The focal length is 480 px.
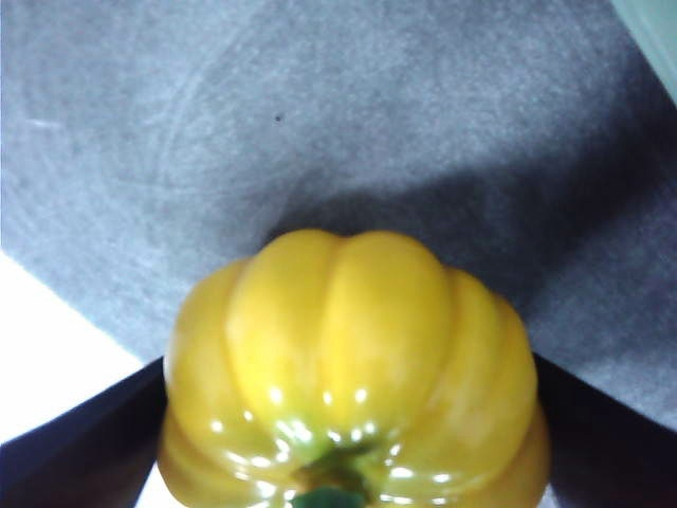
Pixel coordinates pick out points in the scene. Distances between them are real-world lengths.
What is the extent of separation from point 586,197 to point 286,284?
7.1cm

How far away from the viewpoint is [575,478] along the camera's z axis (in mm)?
94

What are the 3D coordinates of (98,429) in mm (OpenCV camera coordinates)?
(-45, 32, 87)

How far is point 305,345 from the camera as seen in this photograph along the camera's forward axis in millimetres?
78

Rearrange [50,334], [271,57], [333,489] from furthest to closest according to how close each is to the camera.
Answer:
[50,334] > [271,57] > [333,489]

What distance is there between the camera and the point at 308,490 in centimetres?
7.9

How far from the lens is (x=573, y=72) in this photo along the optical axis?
0.096 metres

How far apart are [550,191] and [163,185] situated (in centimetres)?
9.2

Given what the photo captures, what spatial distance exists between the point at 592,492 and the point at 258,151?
0.321ft

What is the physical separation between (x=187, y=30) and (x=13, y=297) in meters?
0.098

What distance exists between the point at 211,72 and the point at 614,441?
0.348ft

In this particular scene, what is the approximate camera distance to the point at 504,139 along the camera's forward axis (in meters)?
0.104

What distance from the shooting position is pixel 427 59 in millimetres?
99

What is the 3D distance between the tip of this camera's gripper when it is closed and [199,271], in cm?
4.8

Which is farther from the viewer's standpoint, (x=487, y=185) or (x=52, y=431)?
(x=487, y=185)

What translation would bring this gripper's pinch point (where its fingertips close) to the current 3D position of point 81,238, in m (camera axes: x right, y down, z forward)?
(-0.072, -0.033, 0.005)

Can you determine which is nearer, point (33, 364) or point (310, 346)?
point (310, 346)

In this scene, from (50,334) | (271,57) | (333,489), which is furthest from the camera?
(50,334)

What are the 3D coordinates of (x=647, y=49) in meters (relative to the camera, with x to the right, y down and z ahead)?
(0.047, -0.032, 0.075)

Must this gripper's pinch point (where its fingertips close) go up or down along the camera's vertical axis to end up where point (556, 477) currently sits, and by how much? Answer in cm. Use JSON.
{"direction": "down", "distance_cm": 1.8}

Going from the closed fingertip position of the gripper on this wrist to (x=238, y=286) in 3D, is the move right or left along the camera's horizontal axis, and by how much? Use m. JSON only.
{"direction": "left", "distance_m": 0.021}

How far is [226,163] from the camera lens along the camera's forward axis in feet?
0.374

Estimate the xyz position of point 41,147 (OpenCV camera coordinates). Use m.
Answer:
(-0.075, -0.026, 0.118)

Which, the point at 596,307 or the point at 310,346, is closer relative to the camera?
the point at 310,346

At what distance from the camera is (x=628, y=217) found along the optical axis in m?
0.109

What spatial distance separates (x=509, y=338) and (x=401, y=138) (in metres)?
0.049

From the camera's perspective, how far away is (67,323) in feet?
0.472
